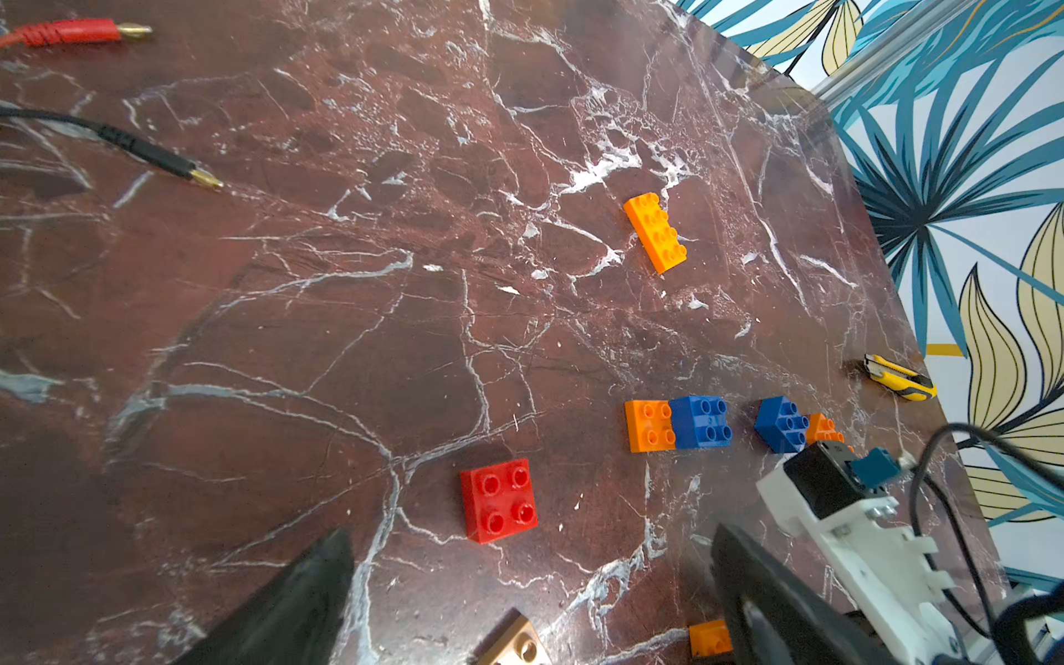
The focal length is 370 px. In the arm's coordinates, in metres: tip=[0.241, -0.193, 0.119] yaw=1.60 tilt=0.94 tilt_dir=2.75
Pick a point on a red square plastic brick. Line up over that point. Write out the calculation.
Red square plastic brick: at (496, 488)
Where the gripper would land: (423, 514)
Offset right in the picture ≈ 0.028 m
Offset up in the picture ≈ 0.011 m
Picture right, in the arm's axes = (cos(yaw), sin(yaw)) = (cos(1.60), sin(1.60)) = (-0.029, 1.000)
Picture up, in the arm's axes = (-sin(yaw), cos(yaw)) = (-1.000, -0.029)
Move = offset right × picture right + offset up × picture up = 0.028 × (-0.029, 1.000) + 0.011 × (-1.000, -0.029) = (-0.012, 0.028) m
New position = tip + move = (0.241, -0.193) + (-0.012, 0.028) = (0.229, -0.165) m
Distance to move = √((-0.012)² + 0.028²) = 0.030 m
Lined up to begin with (within 0.02 m)? 0.030 ≥ 0.02, so no
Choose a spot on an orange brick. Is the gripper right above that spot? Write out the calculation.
Orange brick: at (648, 218)
Where the gripper would land: (423, 514)
Offset right in the picture ≈ 0.161 m
Offset up in the picture ≈ 0.207 m
Picture right, in the arm's axes = (cos(yaw), sin(yaw)) = (cos(1.60), sin(1.60)) = (-0.029, 1.000)
Picture up, in the arm's axes = (-sin(yaw), cos(yaw)) = (-1.000, -0.029)
Move = offset right × picture right + offset up × picture up = 0.161 × (-0.029, 1.000) + 0.207 × (-1.000, -0.029) = (-0.212, 0.155) m
New position = tip + move = (0.241, -0.193) + (-0.212, 0.155) = (0.029, -0.038) m
Distance to move = √((-0.212)² + 0.155²) = 0.263 m
Lined up (within 0.02 m)? 0.263 ≥ 0.02, so no
